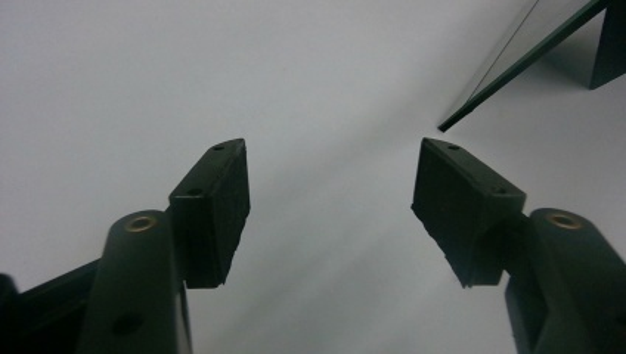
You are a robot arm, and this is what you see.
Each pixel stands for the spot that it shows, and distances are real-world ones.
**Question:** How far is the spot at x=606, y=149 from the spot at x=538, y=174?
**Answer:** Around 0.053 m.

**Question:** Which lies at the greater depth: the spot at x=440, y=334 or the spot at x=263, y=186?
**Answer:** The spot at x=263, y=186, it's more distant.

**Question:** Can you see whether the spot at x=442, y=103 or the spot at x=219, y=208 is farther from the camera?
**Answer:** The spot at x=442, y=103 is further away.

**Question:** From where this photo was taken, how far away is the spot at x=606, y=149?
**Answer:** I'd estimate 0.204 m.

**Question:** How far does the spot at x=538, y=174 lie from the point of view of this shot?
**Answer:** The spot at x=538, y=174 sits about 0.194 m away.

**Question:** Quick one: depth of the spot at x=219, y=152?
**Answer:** Approximately 0.099 m.

